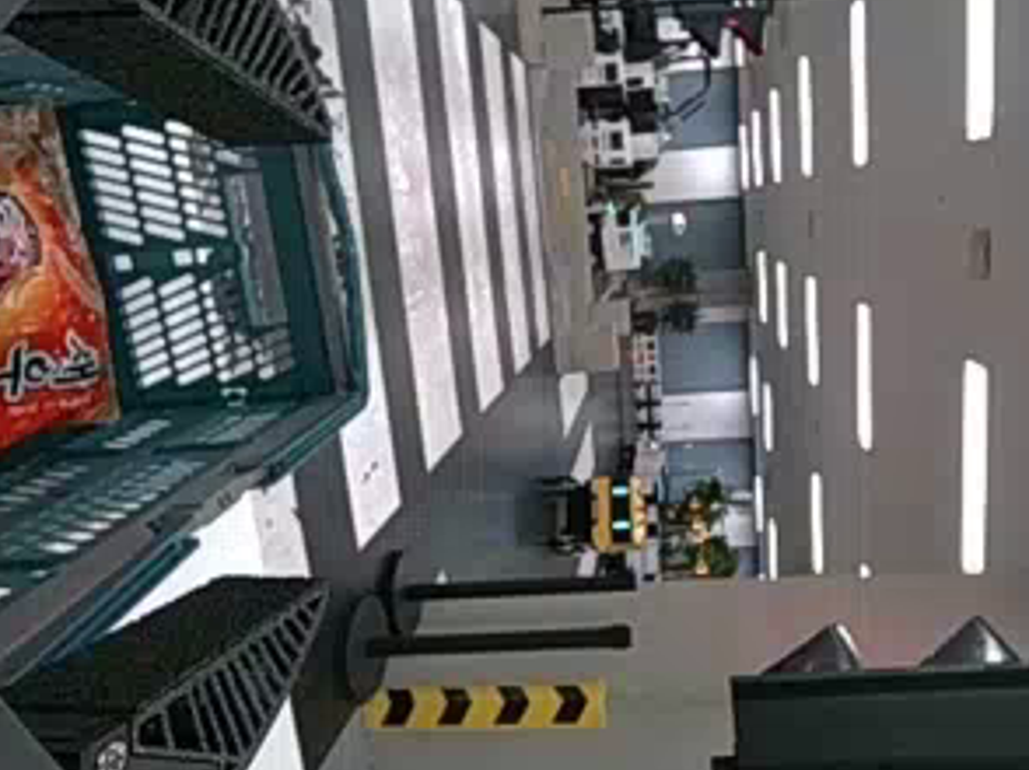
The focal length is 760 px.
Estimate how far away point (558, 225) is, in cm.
689.5
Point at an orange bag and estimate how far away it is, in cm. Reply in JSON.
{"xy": [36, 288], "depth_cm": 34.5}
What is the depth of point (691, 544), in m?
10.260
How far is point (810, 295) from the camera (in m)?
8.671
